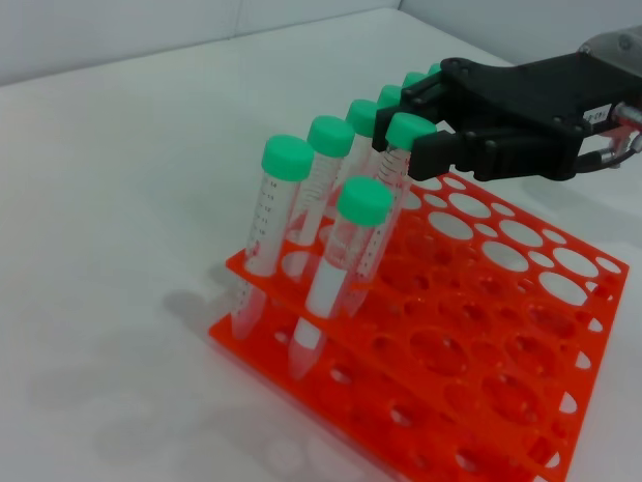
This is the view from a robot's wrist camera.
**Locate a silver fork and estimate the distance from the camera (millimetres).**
Not visible

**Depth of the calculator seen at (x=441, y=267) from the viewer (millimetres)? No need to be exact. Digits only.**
No calculator visible

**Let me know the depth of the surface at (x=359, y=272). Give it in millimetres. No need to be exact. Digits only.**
299

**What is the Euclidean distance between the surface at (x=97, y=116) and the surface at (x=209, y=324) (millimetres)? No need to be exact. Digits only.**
216

